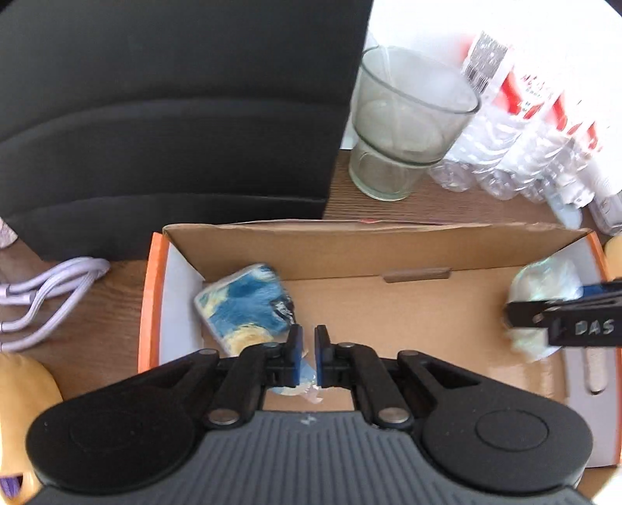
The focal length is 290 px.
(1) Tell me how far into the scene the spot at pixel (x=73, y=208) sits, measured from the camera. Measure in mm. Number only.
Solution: 139
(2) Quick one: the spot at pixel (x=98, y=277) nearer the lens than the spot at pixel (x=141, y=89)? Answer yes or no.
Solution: no
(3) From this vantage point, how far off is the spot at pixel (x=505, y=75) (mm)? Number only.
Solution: 130
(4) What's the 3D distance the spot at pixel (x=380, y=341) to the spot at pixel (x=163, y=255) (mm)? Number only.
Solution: 141
